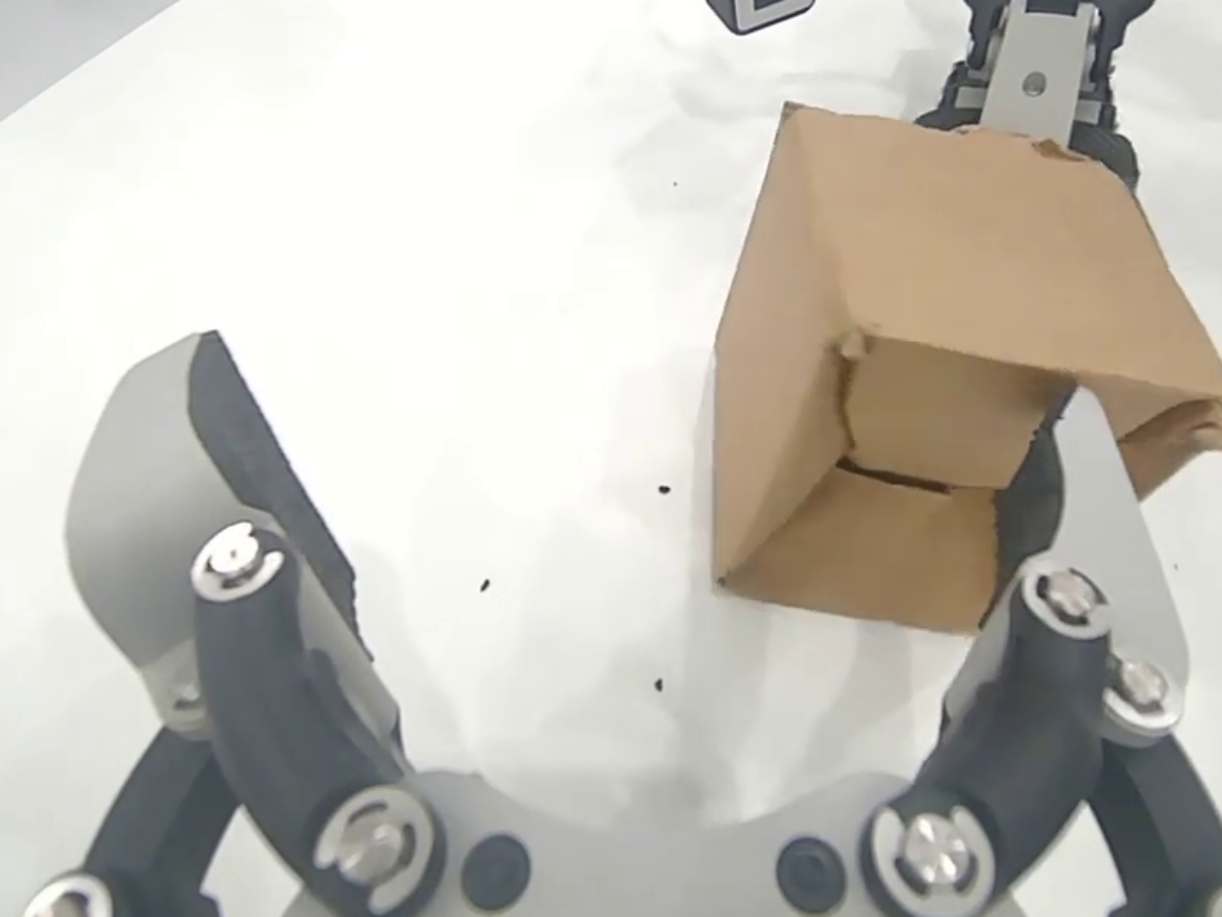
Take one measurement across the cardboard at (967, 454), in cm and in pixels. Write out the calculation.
Actual size ≈ 11.2 cm
Opposite edges: (939, 628), (1019, 139)
Size in pixels = √((1019 - 939)² + (628 - 139)²) = 496 px
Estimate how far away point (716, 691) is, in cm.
16.0
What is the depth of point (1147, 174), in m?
0.322
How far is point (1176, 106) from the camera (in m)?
0.365
